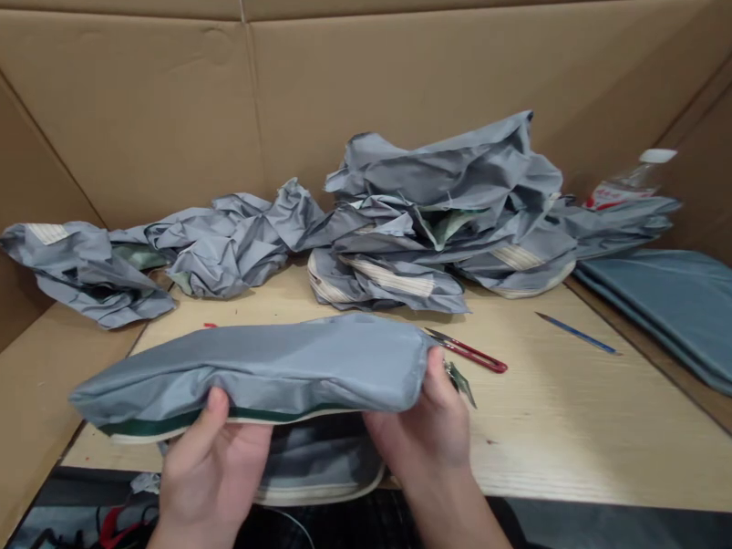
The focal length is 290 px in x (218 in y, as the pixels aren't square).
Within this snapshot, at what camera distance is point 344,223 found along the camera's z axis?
1.286 ft

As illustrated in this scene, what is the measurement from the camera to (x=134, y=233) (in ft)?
1.332

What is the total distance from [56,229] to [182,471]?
389 mm

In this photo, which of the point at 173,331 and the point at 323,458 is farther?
the point at 173,331

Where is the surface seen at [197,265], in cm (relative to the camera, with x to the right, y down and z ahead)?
(-24.2, -1.8, 37.6)

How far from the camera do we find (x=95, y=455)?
0.234 m

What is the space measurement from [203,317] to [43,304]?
26.0 centimetres

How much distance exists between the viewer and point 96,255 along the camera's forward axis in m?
0.300

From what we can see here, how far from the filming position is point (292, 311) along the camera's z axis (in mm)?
436

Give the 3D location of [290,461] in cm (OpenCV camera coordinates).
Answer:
(-6.4, 21.1, 23.9)

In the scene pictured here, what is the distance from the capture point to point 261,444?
0.623ft

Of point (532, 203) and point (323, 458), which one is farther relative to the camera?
point (532, 203)

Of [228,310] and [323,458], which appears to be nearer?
[323,458]

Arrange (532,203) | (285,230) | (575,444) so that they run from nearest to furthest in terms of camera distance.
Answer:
(575,444), (532,203), (285,230)

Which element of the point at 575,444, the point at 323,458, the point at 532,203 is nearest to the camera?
the point at 323,458

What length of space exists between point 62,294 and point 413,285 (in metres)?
0.478

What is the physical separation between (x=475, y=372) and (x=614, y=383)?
161 mm

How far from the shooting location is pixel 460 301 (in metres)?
0.443

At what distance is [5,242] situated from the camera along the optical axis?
0.276m

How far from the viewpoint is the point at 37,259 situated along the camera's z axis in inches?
11.09

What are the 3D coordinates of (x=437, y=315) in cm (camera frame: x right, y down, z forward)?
(10.1, 8.3, 47.8)

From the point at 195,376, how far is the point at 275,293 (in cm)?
31.7

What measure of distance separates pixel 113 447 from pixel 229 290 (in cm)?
26.5
